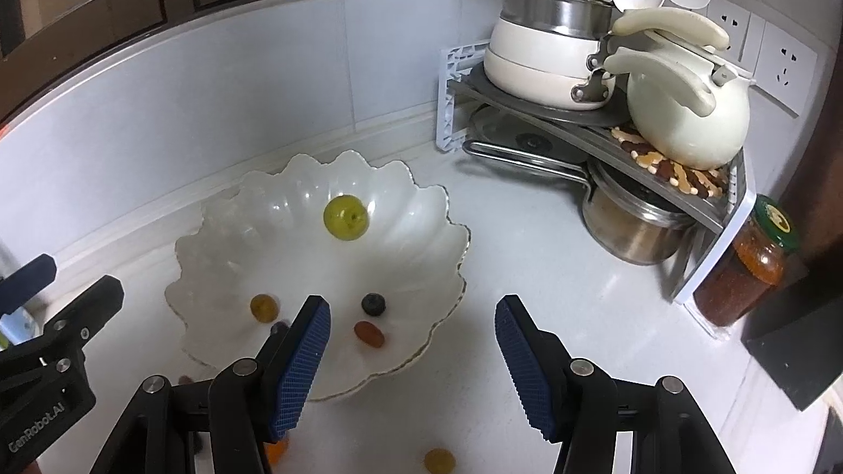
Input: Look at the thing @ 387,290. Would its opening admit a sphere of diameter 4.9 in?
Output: Yep
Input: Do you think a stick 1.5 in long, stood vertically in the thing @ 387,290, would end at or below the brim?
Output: Yep
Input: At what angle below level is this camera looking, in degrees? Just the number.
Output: 46
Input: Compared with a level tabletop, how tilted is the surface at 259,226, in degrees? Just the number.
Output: 45
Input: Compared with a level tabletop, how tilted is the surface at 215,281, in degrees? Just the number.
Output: 49
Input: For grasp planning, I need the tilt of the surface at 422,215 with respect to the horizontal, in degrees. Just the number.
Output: 54
